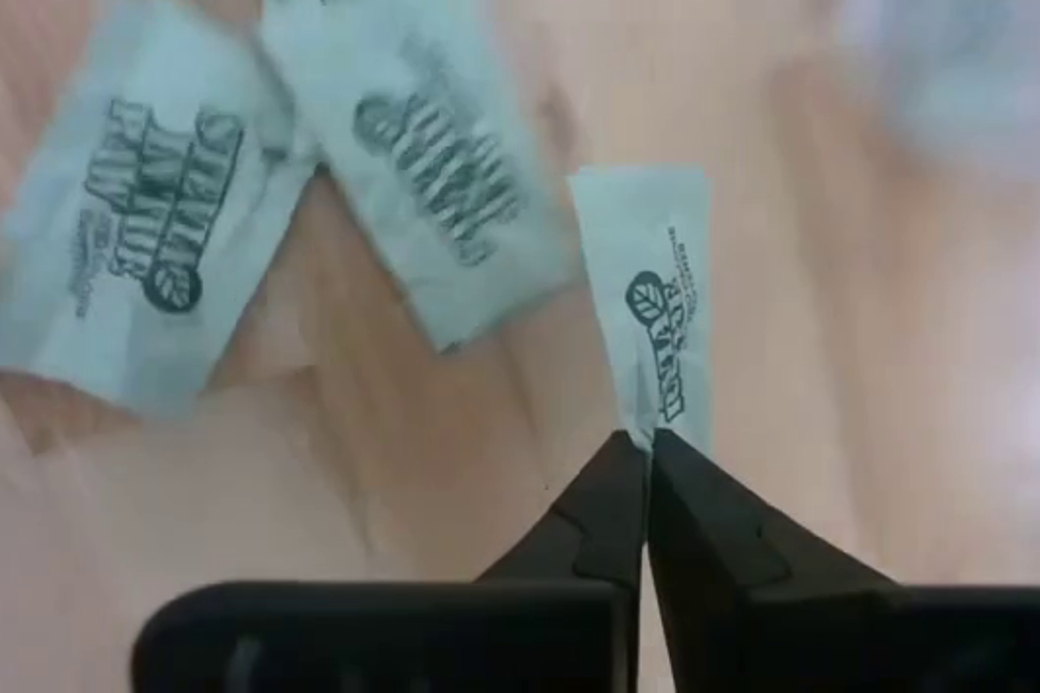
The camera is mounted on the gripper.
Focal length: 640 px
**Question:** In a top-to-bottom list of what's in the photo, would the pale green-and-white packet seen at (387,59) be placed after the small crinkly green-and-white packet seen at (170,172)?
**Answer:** no

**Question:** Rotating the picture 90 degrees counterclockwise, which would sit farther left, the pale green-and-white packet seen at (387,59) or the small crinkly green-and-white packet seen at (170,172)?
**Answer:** the pale green-and-white packet

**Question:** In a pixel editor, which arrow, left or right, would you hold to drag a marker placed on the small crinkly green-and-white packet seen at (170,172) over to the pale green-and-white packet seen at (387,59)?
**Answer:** right

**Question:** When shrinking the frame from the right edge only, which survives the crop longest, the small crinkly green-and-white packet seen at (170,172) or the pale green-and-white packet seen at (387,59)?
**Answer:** the small crinkly green-and-white packet

